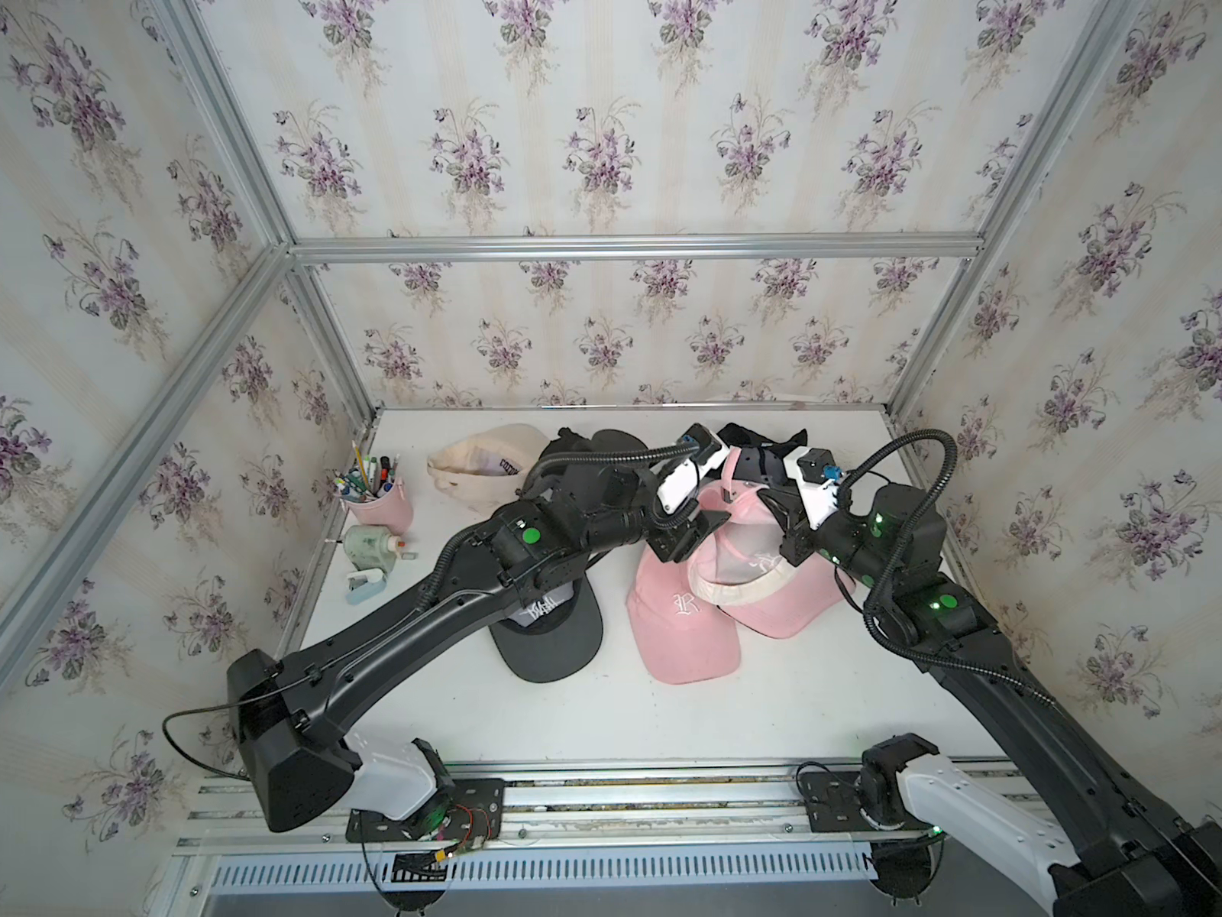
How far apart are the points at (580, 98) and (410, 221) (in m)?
0.35
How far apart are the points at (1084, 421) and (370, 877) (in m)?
1.15
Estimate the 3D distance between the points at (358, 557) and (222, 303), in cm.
43.3
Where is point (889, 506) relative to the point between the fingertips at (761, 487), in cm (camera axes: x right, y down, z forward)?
8.1, 1.0, -18.3
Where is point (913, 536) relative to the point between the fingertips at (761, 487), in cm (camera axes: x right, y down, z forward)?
9.4, 3.8, -20.4
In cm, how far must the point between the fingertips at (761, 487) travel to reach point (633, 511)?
25.4
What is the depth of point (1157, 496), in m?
0.70
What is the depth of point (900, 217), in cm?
95.9
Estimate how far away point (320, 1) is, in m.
0.73
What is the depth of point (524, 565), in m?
0.46
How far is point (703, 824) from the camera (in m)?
0.74
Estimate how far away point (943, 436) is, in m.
0.51
